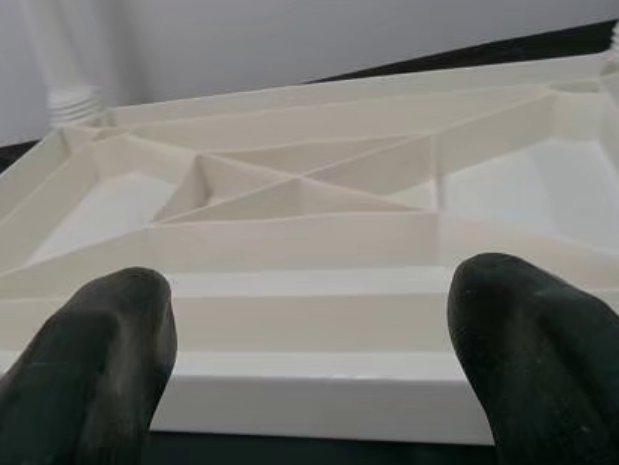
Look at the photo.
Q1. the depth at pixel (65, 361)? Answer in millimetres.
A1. 66 mm.

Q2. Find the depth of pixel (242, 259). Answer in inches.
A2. 13.8 in.

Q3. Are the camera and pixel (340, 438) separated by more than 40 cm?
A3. Nope.

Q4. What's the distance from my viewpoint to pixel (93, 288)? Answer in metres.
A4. 0.088 m.

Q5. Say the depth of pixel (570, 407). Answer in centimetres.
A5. 6.8 cm.

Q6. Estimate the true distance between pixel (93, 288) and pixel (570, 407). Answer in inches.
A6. 2.5 in.

